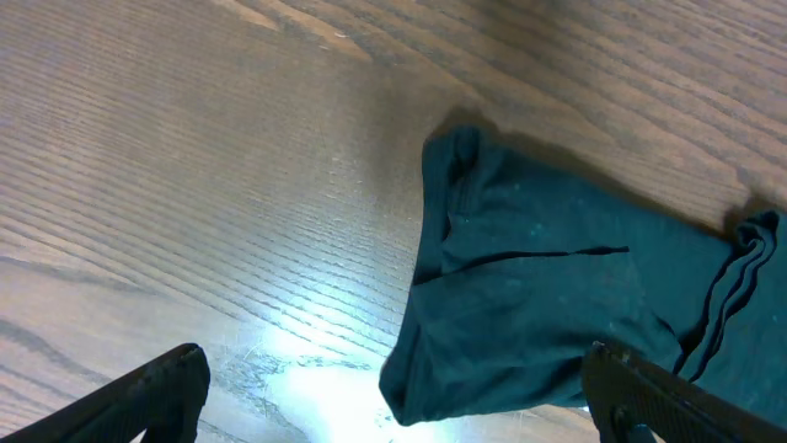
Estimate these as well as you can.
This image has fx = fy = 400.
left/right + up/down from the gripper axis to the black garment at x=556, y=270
9.9 cm right and 6.3 cm down
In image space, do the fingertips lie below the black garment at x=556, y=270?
yes
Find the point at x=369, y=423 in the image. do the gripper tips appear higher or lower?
higher
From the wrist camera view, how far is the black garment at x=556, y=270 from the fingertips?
about 18.2 cm
